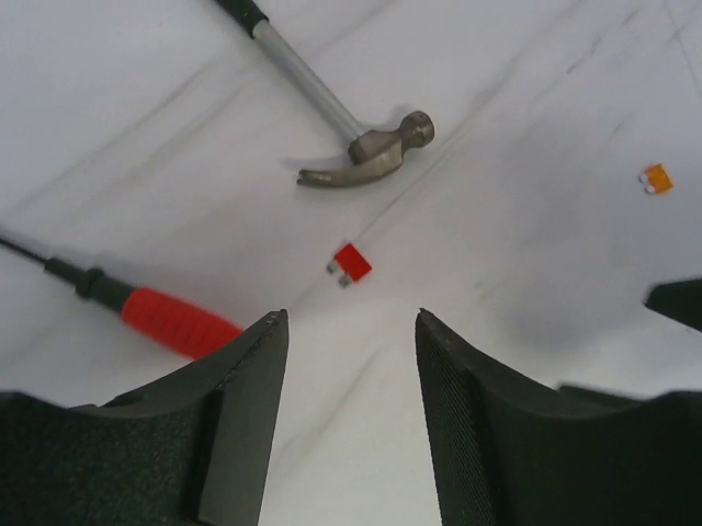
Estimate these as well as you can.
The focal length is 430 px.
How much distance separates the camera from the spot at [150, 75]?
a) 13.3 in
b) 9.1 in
b)
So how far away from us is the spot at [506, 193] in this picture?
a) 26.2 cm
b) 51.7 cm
a)
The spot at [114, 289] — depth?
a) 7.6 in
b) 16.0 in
a)
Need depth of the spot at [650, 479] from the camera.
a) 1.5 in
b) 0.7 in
a)
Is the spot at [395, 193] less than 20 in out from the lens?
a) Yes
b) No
a)
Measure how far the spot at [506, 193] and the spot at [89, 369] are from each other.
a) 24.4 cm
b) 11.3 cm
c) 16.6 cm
a)
